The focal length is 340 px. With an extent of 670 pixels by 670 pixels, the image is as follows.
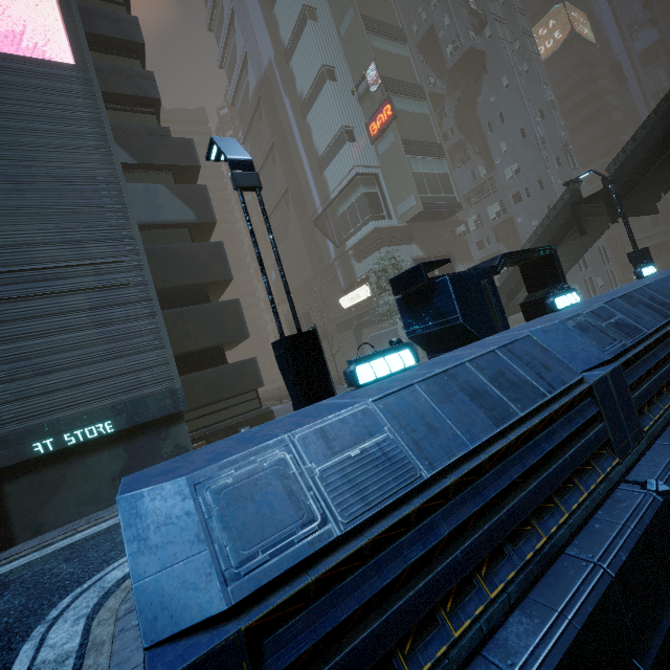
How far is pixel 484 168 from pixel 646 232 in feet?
91.2

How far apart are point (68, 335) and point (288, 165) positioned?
34.7m

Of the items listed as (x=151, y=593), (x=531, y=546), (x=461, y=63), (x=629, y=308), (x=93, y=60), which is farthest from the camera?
(x=461, y=63)

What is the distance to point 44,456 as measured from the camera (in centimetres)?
986

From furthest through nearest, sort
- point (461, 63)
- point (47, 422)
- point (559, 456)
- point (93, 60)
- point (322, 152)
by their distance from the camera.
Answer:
point (461, 63) → point (322, 152) → point (93, 60) → point (47, 422) → point (559, 456)

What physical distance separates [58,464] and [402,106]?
115ft

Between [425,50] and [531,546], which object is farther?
[425,50]

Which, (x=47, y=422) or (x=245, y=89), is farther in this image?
(x=245, y=89)

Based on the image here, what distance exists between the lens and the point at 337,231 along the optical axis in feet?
115

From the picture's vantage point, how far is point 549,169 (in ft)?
119

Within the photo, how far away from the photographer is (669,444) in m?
5.00

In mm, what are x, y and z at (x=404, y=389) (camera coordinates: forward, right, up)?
(3754, 780, -616)

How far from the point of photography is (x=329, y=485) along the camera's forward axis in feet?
9.09

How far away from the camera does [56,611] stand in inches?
204

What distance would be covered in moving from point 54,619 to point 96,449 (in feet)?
21.1

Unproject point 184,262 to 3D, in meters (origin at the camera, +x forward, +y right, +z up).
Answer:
(15.59, -6.99, 3.39)

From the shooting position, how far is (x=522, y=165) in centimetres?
3712

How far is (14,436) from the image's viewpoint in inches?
372

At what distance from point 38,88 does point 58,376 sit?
9882 mm

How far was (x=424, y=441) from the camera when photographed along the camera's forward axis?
3.30m

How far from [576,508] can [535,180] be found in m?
42.0

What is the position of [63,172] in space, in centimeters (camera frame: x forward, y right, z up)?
(1130, -916, 549)

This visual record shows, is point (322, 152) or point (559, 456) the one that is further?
point (322, 152)
